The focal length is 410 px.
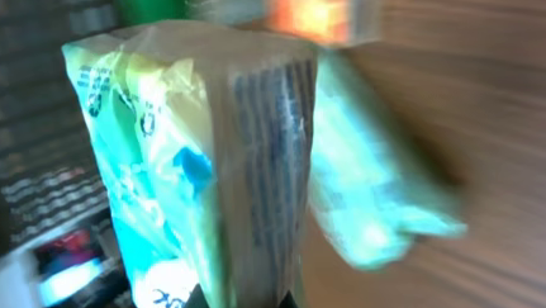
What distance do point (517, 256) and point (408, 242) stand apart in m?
0.06

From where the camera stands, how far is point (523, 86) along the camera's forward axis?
0.525ft

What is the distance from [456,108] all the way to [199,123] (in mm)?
154

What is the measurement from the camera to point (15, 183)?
48.6cm

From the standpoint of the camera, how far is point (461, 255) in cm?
21.3

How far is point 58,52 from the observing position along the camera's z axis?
0.48 metres

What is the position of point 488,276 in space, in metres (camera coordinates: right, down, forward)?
(0.104, 0.059, 0.204)

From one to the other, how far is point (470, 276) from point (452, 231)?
2.5 cm

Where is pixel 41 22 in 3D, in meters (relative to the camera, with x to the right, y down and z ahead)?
(-0.266, -0.151, 0.454)

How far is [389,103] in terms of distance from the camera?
218 mm

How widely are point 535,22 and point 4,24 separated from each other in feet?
1.59

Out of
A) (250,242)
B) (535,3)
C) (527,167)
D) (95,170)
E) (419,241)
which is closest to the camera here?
(250,242)

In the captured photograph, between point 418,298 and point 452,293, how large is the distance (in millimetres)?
29

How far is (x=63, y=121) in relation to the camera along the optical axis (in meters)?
0.51

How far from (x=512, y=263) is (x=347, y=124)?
0.318 ft

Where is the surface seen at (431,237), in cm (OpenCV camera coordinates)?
(8.5, 4.5, 22.7)

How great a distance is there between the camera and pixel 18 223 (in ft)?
1.65

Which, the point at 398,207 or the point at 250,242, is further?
the point at 398,207

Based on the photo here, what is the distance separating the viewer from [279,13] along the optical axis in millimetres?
224

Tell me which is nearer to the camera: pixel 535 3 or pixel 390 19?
pixel 535 3

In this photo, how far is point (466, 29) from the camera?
0.558 ft

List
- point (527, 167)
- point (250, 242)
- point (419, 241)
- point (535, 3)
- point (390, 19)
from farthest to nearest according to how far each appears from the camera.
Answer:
point (419, 241)
point (390, 19)
point (527, 167)
point (535, 3)
point (250, 242)

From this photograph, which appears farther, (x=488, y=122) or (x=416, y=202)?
(x=416, y=202)
